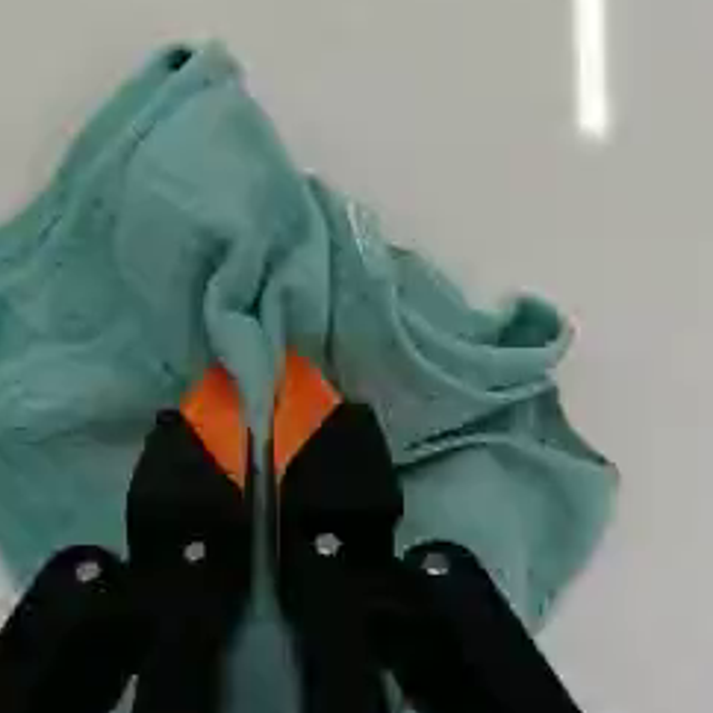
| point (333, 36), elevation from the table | 0 millimeters |
